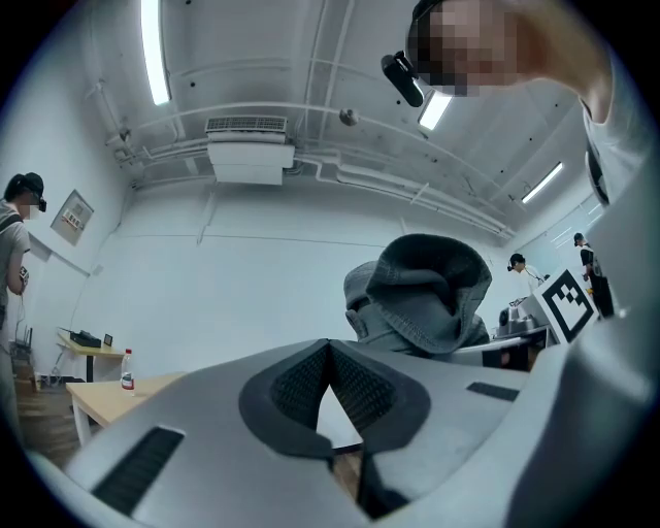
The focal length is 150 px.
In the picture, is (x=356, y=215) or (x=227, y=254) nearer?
(x=227, y=254)

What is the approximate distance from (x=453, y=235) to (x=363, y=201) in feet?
6.478

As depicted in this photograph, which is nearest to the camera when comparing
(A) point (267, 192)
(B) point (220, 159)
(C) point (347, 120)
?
(C) point (347, 120)

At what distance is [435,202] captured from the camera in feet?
6.803

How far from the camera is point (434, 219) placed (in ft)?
8.659

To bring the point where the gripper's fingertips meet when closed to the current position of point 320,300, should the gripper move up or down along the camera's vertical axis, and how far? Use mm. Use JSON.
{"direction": "down", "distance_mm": 320}

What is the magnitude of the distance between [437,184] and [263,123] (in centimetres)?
300.9

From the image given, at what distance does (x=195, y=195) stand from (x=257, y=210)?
1.060 metres

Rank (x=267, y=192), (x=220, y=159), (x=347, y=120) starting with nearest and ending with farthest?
(x=347, y=120) → (x=220, y=159) → (x=267, y=192)

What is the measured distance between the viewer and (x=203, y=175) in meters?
1.738

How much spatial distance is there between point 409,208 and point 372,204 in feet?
2.598

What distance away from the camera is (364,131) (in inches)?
76.59

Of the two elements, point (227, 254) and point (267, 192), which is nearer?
point (227, 254)

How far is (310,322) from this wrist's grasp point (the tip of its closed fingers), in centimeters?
140.6

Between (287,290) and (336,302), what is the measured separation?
1.676ft

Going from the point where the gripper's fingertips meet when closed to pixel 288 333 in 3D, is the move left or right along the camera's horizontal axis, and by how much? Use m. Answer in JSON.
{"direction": "left", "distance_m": 0.379}

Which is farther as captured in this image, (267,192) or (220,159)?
(267,192)

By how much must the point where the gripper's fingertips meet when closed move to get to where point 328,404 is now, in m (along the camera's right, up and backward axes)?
(-0.013, -1.155, -0.947)

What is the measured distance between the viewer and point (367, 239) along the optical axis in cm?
201.0

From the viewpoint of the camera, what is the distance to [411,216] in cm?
248.3

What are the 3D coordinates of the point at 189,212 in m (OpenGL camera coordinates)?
(-1.854, 0.668, -1.605)

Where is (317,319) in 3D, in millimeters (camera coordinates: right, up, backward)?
(-115, -537, -1437)

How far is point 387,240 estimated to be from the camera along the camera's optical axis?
82.00 inches

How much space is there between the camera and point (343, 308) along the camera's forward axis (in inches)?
60.48

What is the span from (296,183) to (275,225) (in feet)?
2.951

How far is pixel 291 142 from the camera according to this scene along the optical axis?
163.9cm

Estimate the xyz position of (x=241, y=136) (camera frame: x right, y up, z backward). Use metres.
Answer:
(-0.952, 1.385, -1.290)
